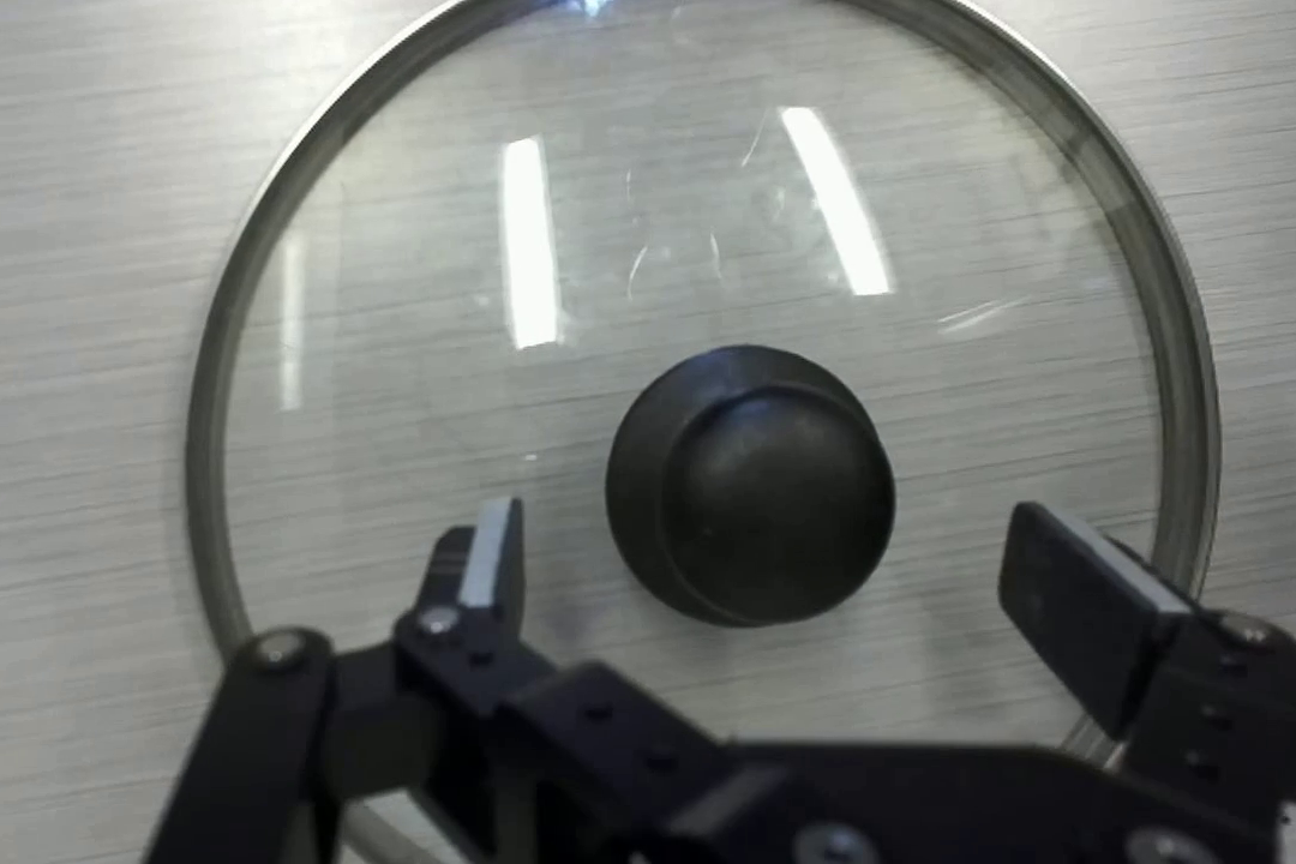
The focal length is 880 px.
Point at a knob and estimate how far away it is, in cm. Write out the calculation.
Position in the image: (773, 493)
Endpoints: (606, 504), (890, 466)
Size in pixels = sqrt((890 - 606)^2 + (504 - 466)^2) = 287 px
True size: about 5.8 cm
Distance from the camera = focal length * true size / size in pixels = 880 * 5.8 / 287 = 17.8 cm
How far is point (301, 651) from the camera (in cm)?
10.4
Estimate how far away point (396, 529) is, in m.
0.22
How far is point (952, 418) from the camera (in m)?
0.23
